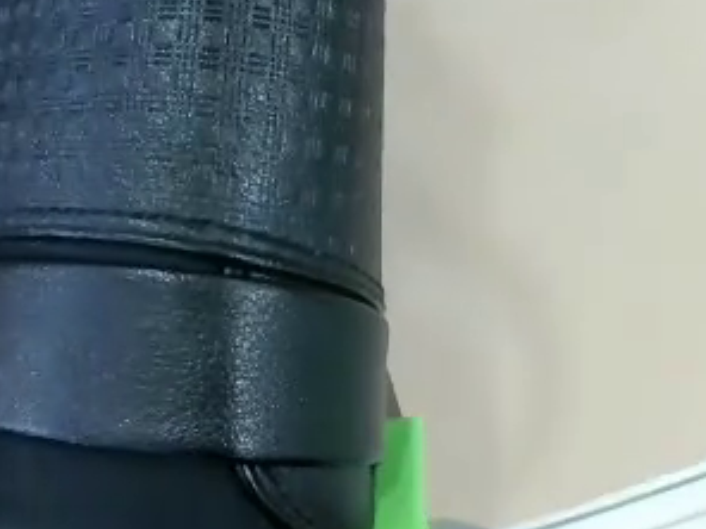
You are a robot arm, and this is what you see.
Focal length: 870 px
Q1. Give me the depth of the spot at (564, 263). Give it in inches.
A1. 13.4

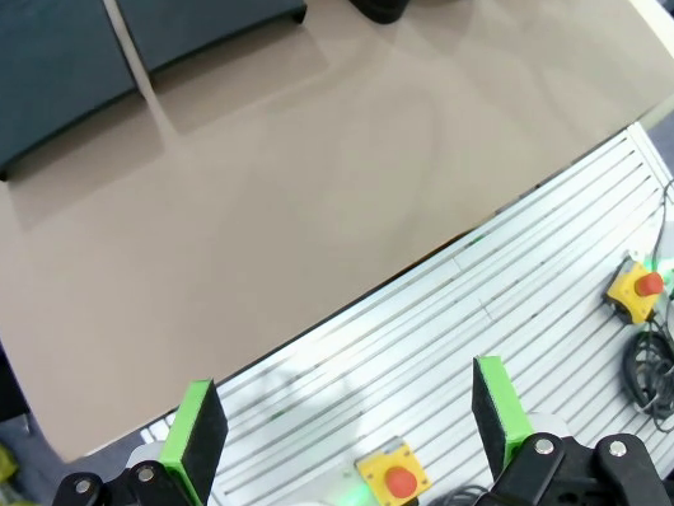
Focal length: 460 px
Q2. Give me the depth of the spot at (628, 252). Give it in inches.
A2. 28.3

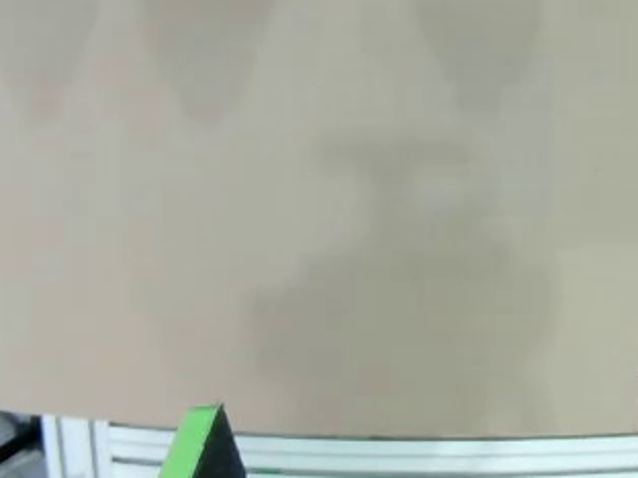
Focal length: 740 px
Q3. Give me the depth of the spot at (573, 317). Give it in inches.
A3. 15.5

